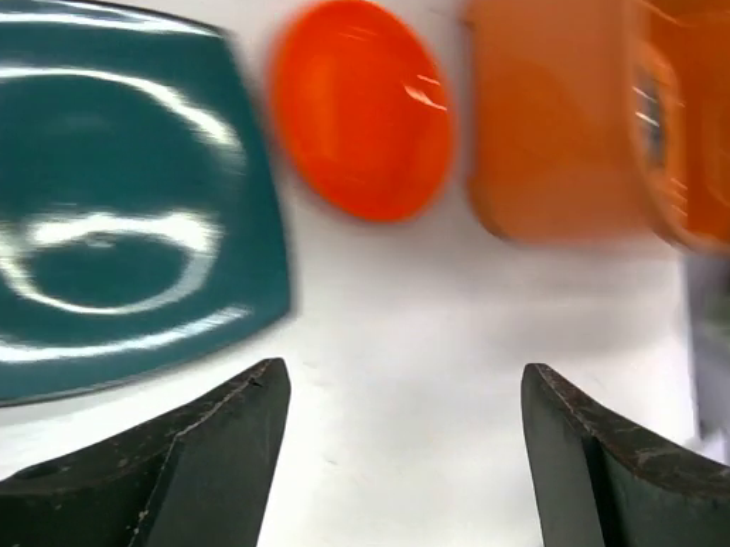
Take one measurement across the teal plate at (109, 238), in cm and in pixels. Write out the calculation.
True size ≈ 19.1 cm
Endpoints: (136, 7), (136, 379)
Size in pixels = 379 - 7 = 372 px
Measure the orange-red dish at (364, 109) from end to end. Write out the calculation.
True size ≈ 15.1 cm
Endpoints: (293, 18), (430, 202)
Size in pixels = √((430 - 293)² + (202 - 18)²) = 229 px
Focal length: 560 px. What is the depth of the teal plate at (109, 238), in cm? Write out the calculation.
Depth = focal length · true size / size in pixels = 560 · 19.1 / 372 = 28.8 cm
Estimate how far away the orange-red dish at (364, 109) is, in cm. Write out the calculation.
Depth = focal length · true size / size in pixels = 560 · 15.1 / 229 = 36.9 cm
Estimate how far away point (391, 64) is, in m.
0.41
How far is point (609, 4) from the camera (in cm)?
33.0
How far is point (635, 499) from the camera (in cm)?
6.7
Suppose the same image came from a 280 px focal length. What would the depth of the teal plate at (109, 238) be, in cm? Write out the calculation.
Depth = focal length · true size / size in pixels = 280 · 19.1 / 372 = 14.4 cm
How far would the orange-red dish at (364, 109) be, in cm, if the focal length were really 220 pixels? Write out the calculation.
Depth = focal length · true size / size in pixels = 220 · 15.1 / 229 = 14.5 cm
